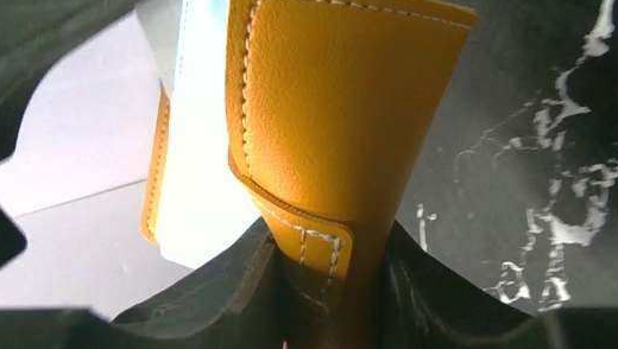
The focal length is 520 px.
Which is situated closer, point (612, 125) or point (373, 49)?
point (373, 49)

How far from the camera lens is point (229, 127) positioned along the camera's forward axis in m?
0.096

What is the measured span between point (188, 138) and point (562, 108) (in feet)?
0.353

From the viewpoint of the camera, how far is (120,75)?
747mm

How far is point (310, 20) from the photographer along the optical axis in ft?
0.271

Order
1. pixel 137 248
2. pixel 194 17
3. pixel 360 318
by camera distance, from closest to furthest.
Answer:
pixel 360 318, pixel 194 17, pixel 137 248

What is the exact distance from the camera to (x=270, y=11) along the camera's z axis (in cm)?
8.3

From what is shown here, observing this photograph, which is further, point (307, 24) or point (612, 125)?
point (612, 125)

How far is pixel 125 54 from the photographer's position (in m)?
0.727

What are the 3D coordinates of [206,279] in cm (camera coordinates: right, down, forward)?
(-1.8, 1.8, 9.2)

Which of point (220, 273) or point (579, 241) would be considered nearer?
point (220, 273)

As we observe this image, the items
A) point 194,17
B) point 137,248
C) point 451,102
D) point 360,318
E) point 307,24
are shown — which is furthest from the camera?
point 137,248

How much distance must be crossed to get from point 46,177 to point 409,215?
73.9 cm

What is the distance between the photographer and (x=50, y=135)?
0.767 metres

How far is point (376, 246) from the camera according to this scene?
0.105m

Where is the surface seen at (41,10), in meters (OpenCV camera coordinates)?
(-0.069, -0.043, 0.135)

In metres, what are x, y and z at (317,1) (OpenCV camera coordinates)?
(0.002, -0.028, 0.081)

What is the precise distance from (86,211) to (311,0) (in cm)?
86.6

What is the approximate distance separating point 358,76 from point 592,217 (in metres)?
0.094

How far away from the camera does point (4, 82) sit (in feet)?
0.489

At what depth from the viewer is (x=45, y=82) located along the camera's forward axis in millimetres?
703

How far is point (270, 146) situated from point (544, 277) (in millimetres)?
115

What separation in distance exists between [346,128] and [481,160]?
0.328ft
